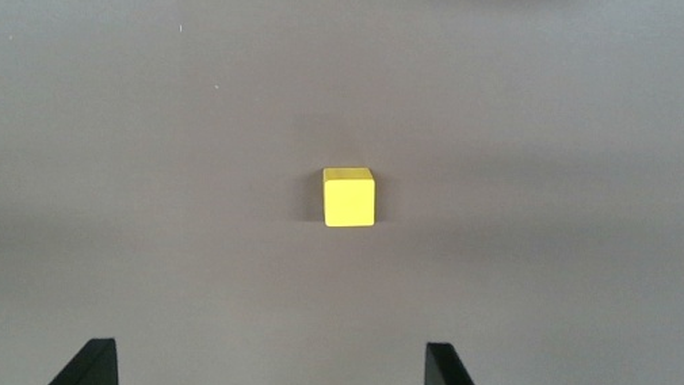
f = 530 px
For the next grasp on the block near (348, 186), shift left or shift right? Should be right.
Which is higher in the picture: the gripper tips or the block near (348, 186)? In the picture, the block near (348, 186) appears higher than the gripper tips.
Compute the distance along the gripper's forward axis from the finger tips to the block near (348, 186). Around 362 millimetres to go.
